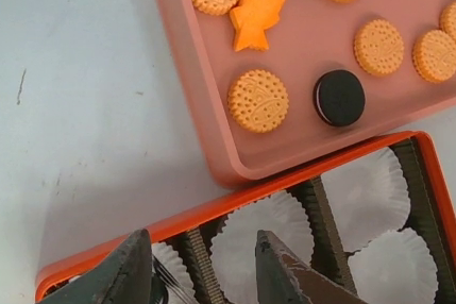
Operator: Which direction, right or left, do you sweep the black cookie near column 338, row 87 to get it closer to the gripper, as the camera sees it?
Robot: Left
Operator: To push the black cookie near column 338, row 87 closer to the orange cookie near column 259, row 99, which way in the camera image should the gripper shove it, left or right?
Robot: Left
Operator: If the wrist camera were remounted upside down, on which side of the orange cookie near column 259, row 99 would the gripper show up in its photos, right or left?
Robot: Right
